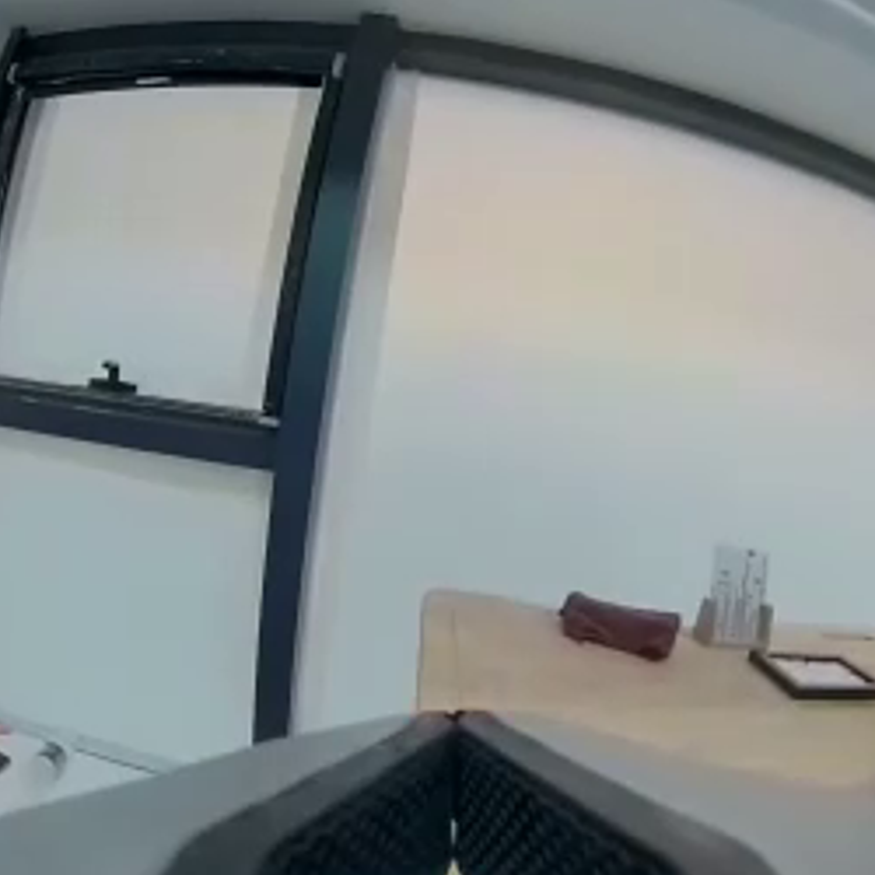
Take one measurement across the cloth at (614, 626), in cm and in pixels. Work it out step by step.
Actual span ≈ 14.4 cm
Endpoints: (560, 614), (673, 639)
Span in pixels = √((673 − 560)² + (639 − 614)²) = 116 px
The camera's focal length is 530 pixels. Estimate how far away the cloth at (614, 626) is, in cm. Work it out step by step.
Depth = focal length × actual span / span in pixels = 530 × 14.4 / 116 = 65.8 cm
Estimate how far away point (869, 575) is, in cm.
114.3
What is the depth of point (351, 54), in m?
0.89
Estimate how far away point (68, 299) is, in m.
0.99
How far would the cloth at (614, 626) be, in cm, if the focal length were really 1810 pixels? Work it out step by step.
Depth = focal length × actual span / span in pixels = 1810 × 14.4 / 116 = 224.7 cm
